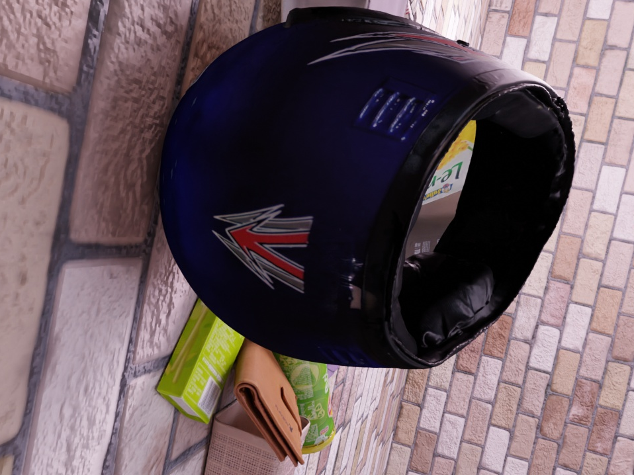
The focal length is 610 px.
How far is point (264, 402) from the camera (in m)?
0.604
